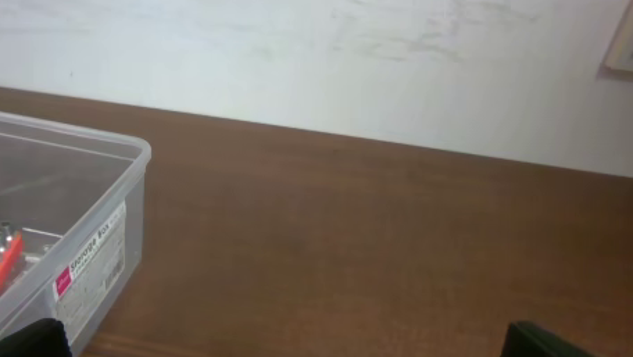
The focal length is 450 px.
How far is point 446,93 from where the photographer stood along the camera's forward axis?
592mm

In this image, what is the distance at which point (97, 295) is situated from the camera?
0.909 ft

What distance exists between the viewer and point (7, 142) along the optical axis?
321mm

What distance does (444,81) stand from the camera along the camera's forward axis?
58.5 cm

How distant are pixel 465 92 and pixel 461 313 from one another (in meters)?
0.325

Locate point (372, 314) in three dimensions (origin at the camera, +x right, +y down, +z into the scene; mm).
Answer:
(42, 103, 344)

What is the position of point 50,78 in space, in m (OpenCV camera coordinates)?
(-0.371, -0.140, 0.600)

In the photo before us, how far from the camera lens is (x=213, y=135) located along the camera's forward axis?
574 mm

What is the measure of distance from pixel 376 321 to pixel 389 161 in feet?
0.906

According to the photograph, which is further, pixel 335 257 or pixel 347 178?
pixel 347 178

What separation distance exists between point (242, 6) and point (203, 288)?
14.19 inches

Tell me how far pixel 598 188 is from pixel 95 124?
654 mm

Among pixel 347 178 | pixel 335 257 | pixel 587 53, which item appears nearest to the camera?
pixel 335 257

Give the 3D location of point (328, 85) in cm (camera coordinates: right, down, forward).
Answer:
(1.4, -12.2, 59.2)

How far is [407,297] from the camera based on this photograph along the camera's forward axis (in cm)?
36.7

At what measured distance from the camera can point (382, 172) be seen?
1.803 feet

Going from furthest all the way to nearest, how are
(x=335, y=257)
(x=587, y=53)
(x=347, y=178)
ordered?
(x=587, y=53), (x=347, y=178), (x=335, y=257)

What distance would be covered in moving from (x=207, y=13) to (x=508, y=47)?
1.219ft

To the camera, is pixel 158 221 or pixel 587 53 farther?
pixel 587 53

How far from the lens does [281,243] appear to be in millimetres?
400

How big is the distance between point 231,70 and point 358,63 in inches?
6.54

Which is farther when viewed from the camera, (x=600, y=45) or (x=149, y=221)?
(x=600, y=45)

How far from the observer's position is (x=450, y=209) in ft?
1.642
